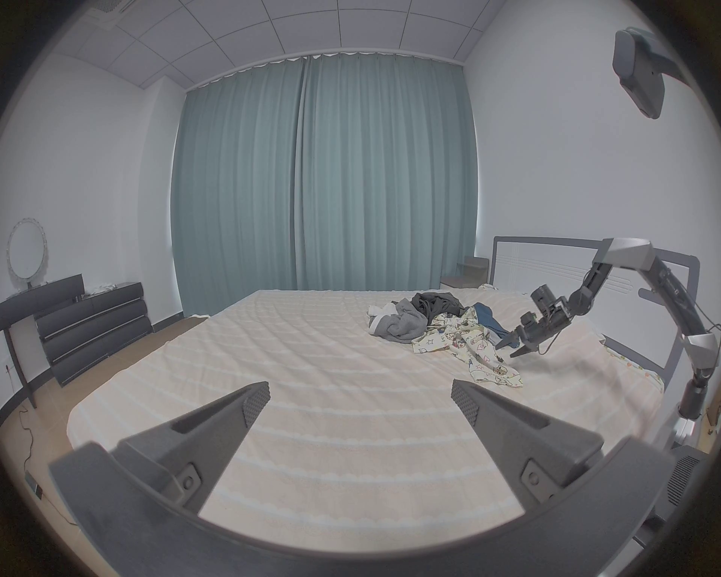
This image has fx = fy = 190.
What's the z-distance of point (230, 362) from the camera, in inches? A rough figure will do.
21
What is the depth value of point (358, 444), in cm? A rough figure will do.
30
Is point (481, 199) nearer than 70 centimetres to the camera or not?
no
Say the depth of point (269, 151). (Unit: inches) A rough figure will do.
58
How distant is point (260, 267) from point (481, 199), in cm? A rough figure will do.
223
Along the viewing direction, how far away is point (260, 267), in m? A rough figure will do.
1.73
